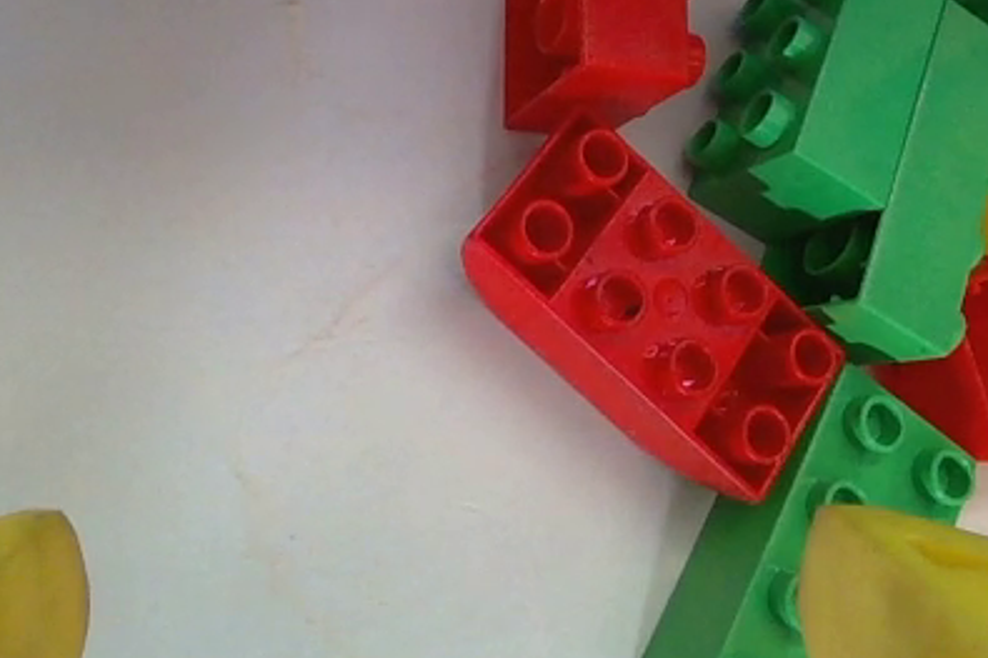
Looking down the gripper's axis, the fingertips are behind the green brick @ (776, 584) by 4 cm.
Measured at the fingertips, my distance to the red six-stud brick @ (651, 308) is 7 cm.
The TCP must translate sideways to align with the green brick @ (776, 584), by 5 cm to the right.
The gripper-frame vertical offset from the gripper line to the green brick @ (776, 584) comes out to 5 cm down.
